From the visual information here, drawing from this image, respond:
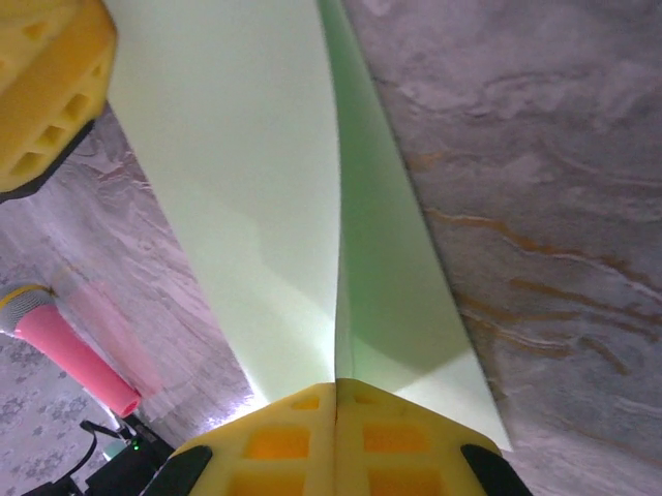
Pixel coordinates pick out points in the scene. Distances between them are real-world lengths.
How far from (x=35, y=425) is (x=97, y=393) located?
1.217ft

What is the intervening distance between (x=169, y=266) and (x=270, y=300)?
0.213 ft

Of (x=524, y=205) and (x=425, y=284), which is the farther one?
(x=425, y=284)

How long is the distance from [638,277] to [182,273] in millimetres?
151

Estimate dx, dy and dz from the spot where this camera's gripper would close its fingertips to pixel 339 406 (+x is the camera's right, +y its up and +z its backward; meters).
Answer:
(0.000, 0.005, 0.017)

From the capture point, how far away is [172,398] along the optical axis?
285 mm

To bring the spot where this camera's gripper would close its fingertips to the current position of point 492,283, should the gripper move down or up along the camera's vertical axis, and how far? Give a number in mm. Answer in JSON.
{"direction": "up", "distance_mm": 29}

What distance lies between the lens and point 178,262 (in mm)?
163

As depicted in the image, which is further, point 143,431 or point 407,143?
point 143,431

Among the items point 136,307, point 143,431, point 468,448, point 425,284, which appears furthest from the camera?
point 143,431

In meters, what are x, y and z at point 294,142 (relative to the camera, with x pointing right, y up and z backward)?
(-0.008, 0.024, -0.090)

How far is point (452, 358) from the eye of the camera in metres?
0.090

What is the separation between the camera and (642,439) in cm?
7.0

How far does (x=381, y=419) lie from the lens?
71 millimetres

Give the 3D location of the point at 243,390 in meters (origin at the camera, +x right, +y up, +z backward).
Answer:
(-0.040, -0.065, -0.183)

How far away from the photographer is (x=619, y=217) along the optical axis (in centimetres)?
5.6

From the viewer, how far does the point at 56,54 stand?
101mm

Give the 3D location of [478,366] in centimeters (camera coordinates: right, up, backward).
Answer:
(3.1, -2.5, -8.6)

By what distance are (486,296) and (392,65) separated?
4.5cm

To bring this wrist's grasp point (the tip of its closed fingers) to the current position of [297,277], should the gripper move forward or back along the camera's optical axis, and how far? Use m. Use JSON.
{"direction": "forward", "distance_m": 0.021}

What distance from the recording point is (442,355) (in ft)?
0.301

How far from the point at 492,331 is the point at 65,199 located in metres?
0.235

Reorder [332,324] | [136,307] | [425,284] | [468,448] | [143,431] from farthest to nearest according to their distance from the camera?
[143,431], [136,307], [332,324], [425,284], [468,448]

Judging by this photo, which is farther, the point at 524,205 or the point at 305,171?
the point at 305,171

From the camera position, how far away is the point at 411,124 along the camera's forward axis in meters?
0.070

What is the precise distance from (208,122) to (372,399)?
0.262ft

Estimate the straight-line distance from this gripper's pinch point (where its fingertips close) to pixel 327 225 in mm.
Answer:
41
